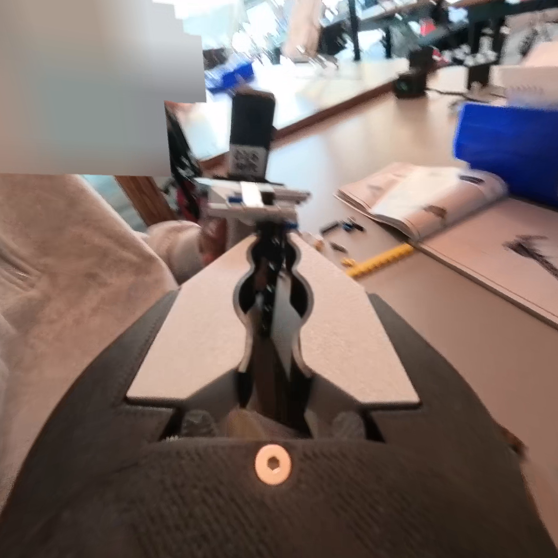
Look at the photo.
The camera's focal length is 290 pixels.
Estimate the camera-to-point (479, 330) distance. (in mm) 244 mm
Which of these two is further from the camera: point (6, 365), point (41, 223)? Point (41, 223)
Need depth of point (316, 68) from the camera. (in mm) 1295 mm
